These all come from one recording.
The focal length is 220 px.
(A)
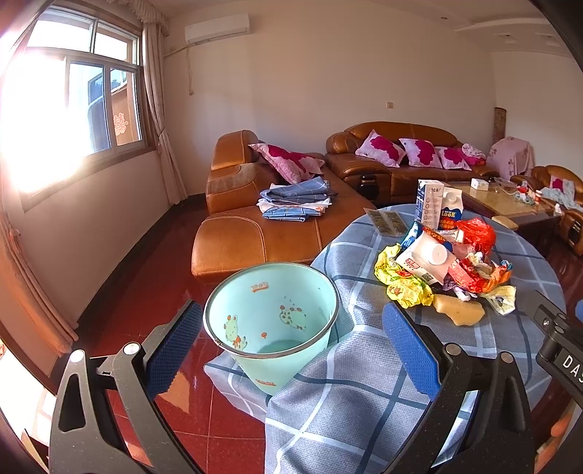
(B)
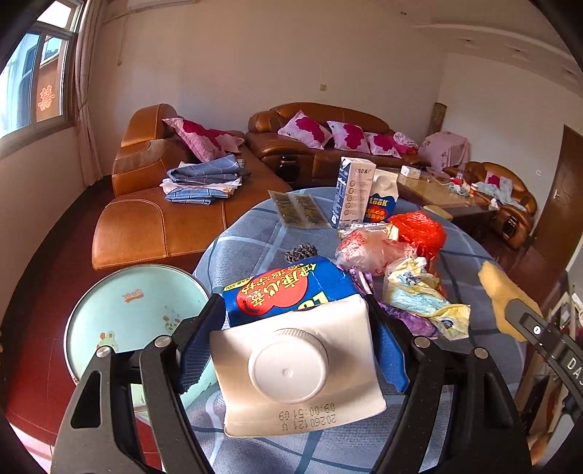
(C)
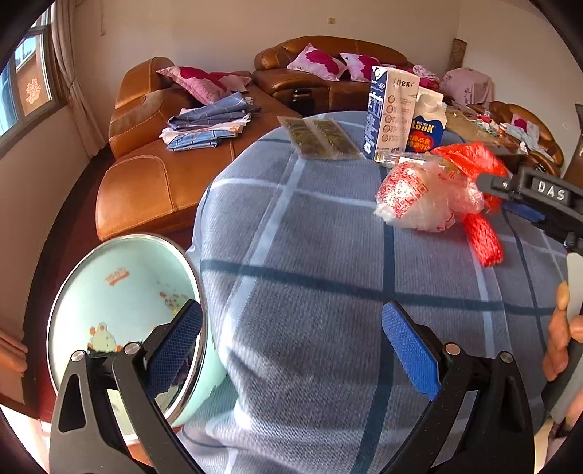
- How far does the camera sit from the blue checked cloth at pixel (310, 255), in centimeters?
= 17.6
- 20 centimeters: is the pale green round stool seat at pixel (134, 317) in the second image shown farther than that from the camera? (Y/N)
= Y
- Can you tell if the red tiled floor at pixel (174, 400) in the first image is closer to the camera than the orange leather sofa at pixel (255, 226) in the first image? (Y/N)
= Y
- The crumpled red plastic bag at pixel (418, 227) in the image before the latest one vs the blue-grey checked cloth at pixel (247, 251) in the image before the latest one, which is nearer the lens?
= crumpled red plastic bag
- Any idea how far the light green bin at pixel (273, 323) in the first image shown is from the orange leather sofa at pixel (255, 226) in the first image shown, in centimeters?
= 65.6
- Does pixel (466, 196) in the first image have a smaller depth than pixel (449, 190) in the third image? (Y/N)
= N
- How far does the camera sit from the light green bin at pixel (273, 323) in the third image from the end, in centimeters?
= 50.6
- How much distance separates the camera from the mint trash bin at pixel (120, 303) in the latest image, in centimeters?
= 24.0
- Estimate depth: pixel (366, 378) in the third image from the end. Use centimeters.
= 25.7
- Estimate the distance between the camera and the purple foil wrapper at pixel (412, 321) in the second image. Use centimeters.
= 20.1
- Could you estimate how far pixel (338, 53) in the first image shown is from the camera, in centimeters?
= 205.6
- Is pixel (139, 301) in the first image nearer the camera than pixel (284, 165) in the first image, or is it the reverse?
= pixel (139, 301) in the first image
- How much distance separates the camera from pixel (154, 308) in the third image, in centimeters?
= 29.1
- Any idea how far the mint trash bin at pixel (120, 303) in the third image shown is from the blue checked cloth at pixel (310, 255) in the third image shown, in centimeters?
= 27.5
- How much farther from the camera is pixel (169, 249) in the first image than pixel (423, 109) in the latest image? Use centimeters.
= 153.6
